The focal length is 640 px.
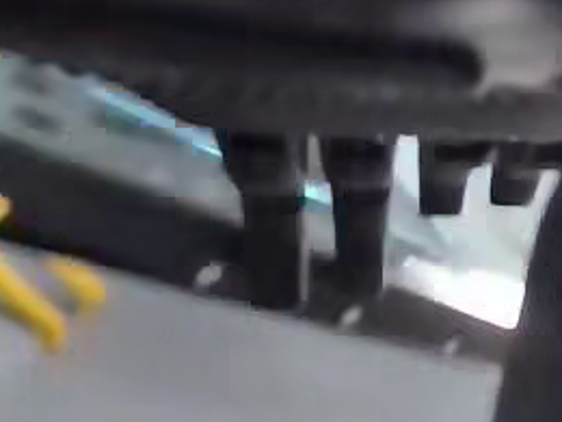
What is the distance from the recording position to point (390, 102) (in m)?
0.061

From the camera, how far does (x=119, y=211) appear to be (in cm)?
10.6

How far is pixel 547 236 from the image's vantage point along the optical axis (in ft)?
0.205

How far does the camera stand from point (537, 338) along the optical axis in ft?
0.192

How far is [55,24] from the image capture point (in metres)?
0.060

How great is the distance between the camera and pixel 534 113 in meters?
0.058

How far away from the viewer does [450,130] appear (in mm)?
65

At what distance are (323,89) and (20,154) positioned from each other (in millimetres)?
53

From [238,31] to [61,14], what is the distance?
15 millimetres

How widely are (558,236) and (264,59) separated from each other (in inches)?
1.28

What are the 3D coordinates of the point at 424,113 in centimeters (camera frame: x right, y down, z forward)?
(1.4, -0.9, 6.2)

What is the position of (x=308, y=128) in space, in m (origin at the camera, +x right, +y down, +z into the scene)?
(0.003, -0.009, 0.073)

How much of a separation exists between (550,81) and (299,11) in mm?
21

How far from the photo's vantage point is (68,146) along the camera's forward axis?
0.101 m

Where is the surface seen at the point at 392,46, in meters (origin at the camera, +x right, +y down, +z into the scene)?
(0.009, -0.013, 0.052)

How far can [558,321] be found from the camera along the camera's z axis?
0.185 feet
